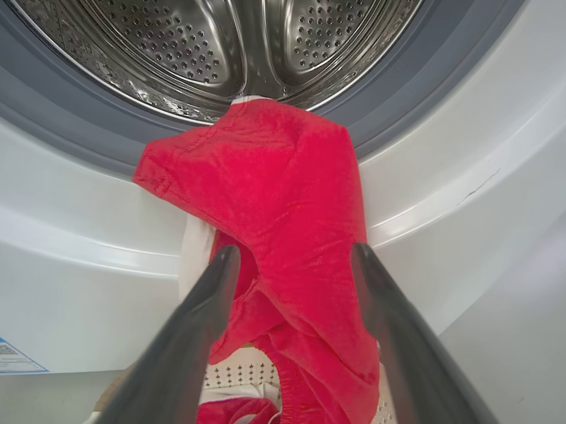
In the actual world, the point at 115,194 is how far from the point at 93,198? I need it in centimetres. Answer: That's roughly 1.9 centimetres.
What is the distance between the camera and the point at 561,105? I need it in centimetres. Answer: Estimated at 16.0 centimetres.
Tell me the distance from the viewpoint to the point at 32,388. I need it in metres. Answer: I'd say 0.348 metres.
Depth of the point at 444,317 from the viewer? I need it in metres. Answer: The point at 444,317 sits about 0.298 metres away.
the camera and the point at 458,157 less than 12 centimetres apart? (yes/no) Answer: no
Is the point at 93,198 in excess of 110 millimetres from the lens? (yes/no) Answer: yes
